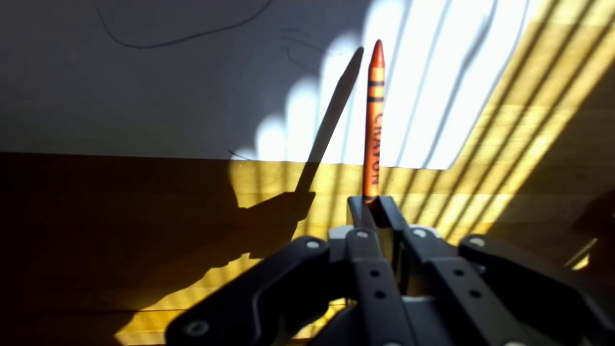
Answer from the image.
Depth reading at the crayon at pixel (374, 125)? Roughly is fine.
148 mm
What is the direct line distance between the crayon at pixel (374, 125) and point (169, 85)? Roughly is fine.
92 mm
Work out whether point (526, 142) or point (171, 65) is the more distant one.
point (526, 142)
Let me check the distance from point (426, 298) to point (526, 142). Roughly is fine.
145 mm
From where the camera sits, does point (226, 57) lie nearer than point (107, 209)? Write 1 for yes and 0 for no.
1
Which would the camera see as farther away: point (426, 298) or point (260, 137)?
point (260, 137)
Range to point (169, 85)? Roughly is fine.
158 mm
